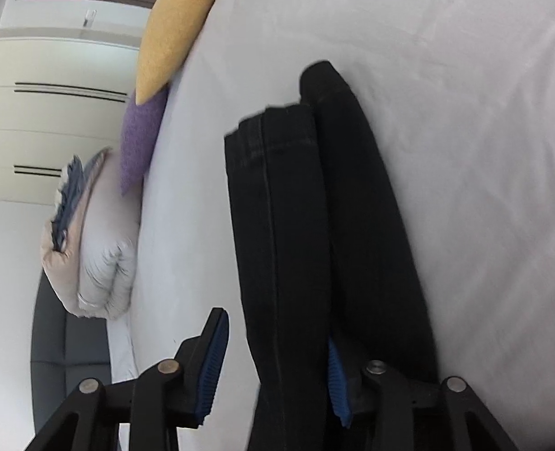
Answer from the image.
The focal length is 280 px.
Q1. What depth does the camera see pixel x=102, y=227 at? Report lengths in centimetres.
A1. 78.5

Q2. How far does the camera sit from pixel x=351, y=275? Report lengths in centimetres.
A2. 10.3

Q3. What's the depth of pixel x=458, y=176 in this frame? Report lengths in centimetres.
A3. 8.7

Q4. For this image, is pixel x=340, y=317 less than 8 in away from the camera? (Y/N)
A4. Y

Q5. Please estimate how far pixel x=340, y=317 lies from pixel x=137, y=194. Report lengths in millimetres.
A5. 999

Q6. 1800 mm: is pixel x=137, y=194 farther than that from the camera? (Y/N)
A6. N

